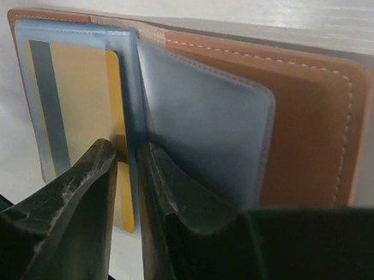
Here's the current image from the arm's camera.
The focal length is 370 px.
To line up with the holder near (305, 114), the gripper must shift right.
